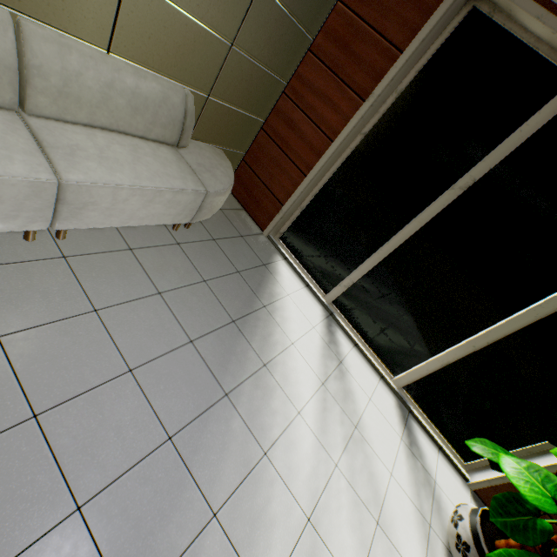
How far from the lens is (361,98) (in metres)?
3.03

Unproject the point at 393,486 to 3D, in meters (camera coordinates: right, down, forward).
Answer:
(1.05, 1.90, 2.54)

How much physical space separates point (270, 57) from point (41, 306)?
3169mm

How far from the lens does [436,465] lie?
3094 mm

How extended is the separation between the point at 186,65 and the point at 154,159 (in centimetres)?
94

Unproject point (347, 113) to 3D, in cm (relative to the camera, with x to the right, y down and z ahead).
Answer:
(78, -186, 313)

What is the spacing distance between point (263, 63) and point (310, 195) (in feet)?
5.03

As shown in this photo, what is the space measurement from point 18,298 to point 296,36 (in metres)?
3.50

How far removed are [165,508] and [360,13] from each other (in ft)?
14.6

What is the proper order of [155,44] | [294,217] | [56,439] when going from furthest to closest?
[294,217] → [155,44] → [56,439]

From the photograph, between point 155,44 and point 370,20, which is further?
point 370,20

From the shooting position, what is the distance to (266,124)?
12.2ft

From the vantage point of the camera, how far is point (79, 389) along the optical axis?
5.29 ft

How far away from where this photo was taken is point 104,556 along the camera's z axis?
1.28 metres

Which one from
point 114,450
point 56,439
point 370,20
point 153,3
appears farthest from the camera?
point 370,20

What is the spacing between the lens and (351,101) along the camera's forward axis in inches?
122

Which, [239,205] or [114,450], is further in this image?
[239,205]

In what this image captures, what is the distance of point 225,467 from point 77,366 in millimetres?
1124

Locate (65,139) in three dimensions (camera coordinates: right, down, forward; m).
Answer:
(-1.47, -0.96, 1.93)

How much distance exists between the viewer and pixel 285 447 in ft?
7.04

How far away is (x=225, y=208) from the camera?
3.89 m

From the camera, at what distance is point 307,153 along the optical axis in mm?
3482
